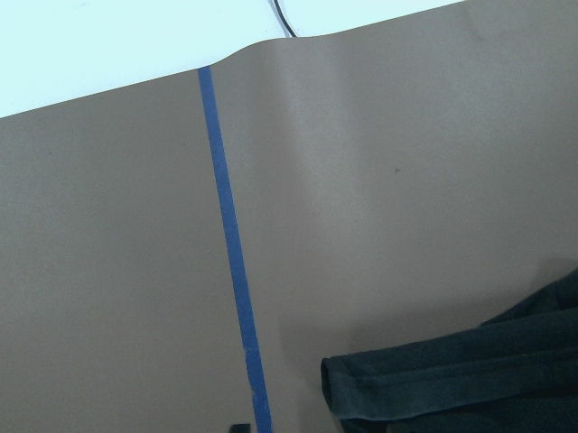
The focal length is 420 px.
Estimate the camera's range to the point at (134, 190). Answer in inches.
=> It's 12.1 in away.
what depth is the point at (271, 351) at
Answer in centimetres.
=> About 27.0 cm.
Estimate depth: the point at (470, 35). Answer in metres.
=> Approximately 0.303 m.
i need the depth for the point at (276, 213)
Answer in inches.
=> The point at (276, 213) sits about 11.4 in away.
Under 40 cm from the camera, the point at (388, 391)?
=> Yes
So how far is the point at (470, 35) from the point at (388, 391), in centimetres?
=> It's about 25.2 cm.
